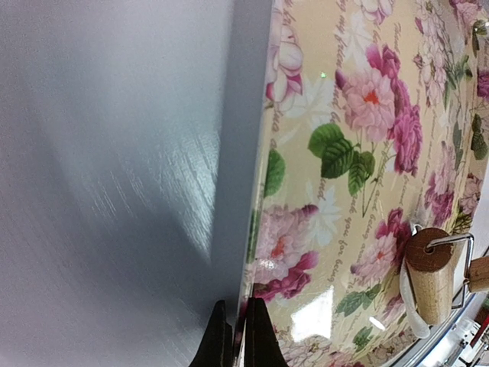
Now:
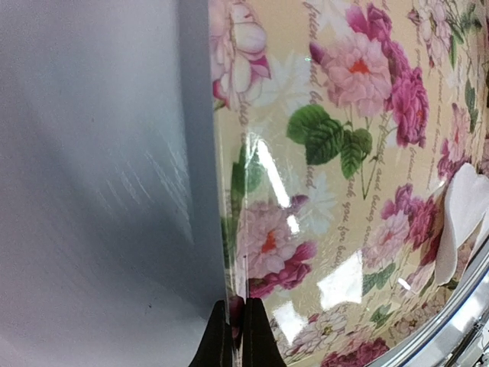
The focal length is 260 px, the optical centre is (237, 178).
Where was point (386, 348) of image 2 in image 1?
out of view
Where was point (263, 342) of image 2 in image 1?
on the gripper
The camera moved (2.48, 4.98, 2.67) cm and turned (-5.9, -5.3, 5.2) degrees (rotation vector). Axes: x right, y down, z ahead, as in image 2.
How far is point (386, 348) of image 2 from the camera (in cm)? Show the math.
Match in image 1: out of view, so can't triangulate
Depth by eye ≈ 15.2 cm
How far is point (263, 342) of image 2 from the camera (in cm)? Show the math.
Match in image 1: it moves with the camera, so can't triangulate
Depth by eye ≈ 6.5 cm
